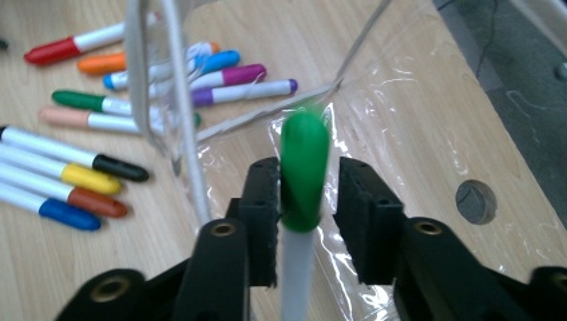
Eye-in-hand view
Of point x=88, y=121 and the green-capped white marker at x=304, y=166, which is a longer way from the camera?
point x=88, y=121
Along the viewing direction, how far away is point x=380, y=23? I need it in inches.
14.1 in
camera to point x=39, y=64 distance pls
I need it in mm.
279 mm
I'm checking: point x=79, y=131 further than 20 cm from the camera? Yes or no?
yes
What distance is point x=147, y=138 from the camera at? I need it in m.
0.215 m
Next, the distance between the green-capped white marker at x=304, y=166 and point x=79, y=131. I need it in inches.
10.6 in
